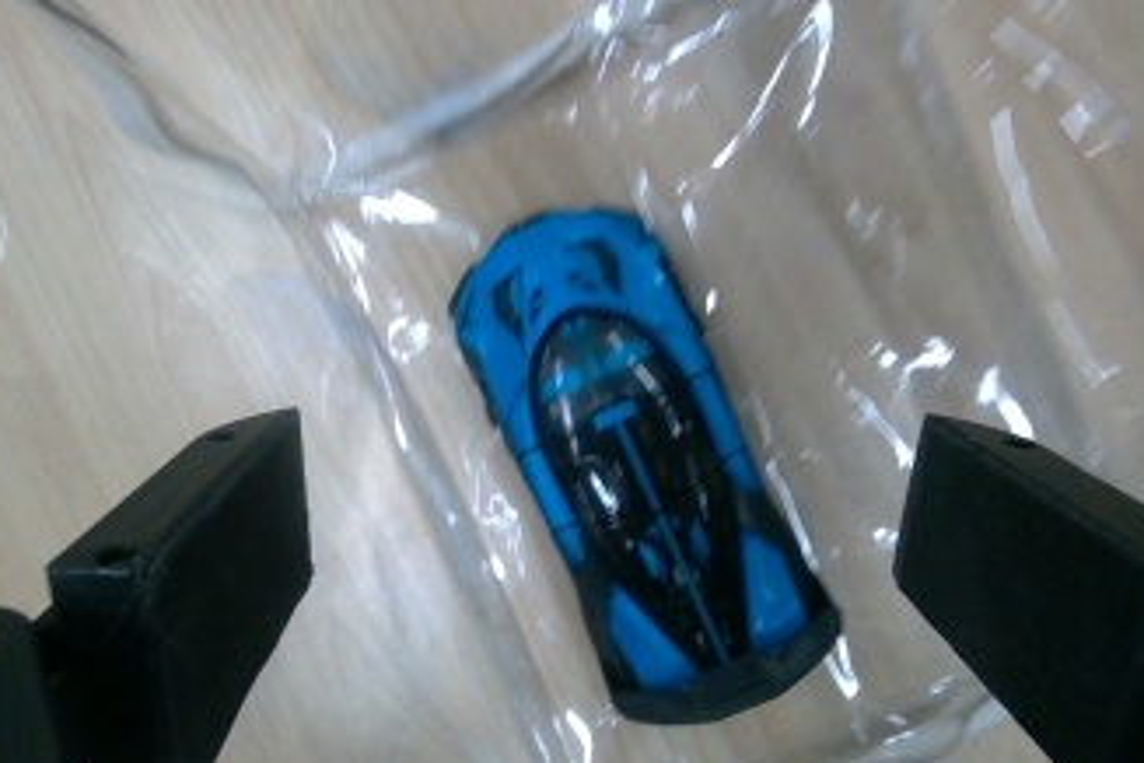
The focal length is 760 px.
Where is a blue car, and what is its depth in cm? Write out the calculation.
Location: (711, 617)
Edge pixels: (519, 225), (747, 705)
Span in pixels = sqrt((747 - 519)^2 + (705 - 225)^2) = 531 px
Actual span: about 15.2 cm
Distance from the camera = focal length * actual span / span in pixels = 760 * 15.2 / 531 = 21.8 cm
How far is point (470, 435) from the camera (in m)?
0.25
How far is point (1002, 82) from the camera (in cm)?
23.1
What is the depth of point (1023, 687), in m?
0.08
